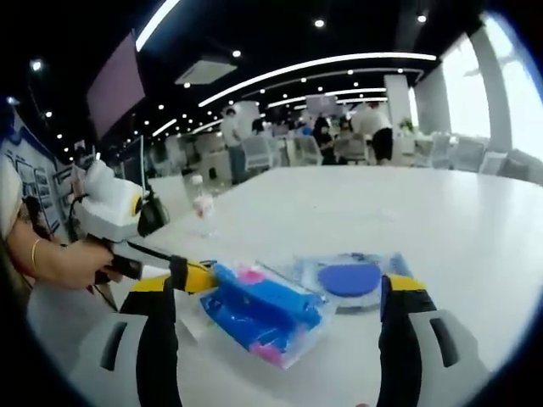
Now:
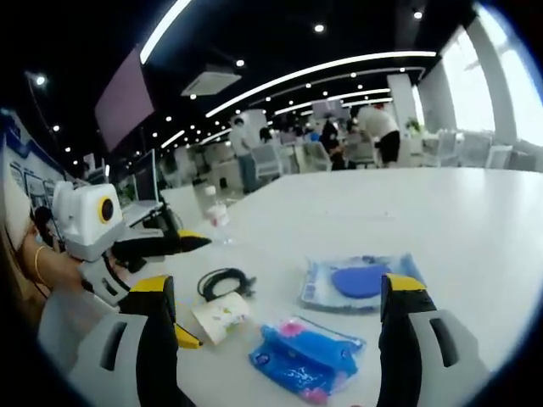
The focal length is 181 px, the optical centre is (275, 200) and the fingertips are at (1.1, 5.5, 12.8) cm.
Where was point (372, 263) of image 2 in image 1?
[361, 260]
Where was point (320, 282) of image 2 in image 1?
[307, 279]
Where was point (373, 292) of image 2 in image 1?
[362, 291]
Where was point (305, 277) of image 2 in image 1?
[291, 273]
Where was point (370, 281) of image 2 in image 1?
[359, 279]
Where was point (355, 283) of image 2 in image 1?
[343, 281]
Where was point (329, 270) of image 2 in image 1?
[317, 266]
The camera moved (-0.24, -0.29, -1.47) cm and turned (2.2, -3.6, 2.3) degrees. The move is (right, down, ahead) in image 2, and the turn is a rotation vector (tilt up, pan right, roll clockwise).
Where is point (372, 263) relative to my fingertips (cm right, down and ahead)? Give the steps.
In image 1: (361, 260)
Lens distortion: too large to triangulate
Estimated depth ≈ 29.6 cm
Right of the camera ≈ 18.6 cm
Down from the camera ≈ 12.2 cm
Offset = (right, down, depth) - fingertips = (18.6, 12.2, 29.6) - (1.1, 5.5, 12.8) = (17.5, 6.7, 16.8) cm
Between the fingers? no
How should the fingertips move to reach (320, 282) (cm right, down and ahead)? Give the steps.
In image 1: (307, 279)
Lens distortion: small
Without the rotation = (307, 279) rotated by (-2.2, 3.6, -2.3) degrees = (323, 287)
Shift in y = 287 - 282 = 5 px, too small to triangulate
Estimated depth ≈ 28.4 cm
Right of the camera ≈ 7.8 cm
Down from the camera ≈ 14.4 cm
Offset = (right, down, depth) - fingertips = (7.8, 14.4, 28.4) - (1.1, 5.5, 12.8) = (6.7, 8.9, 15.6) cm
Between the fingers? no
